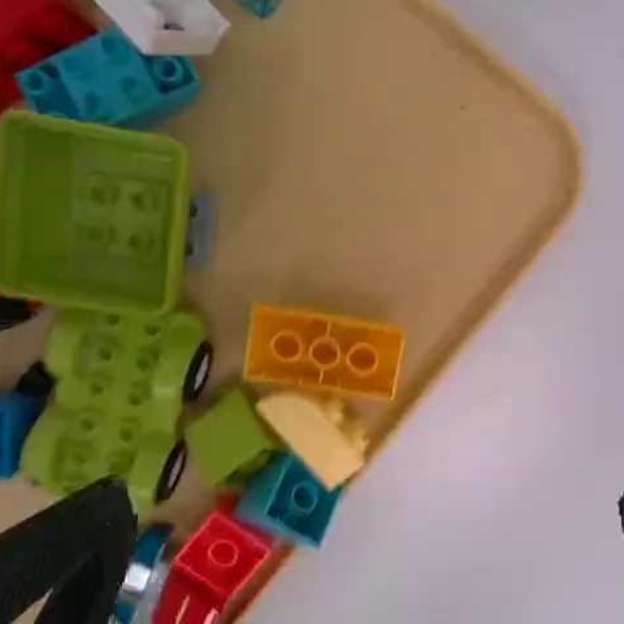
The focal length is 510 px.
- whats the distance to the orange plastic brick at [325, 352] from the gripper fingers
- approximately 5.0in
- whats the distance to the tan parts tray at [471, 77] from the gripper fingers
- approximately 7.6in
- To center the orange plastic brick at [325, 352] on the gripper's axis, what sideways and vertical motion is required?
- left 0.9in, down 1.5in
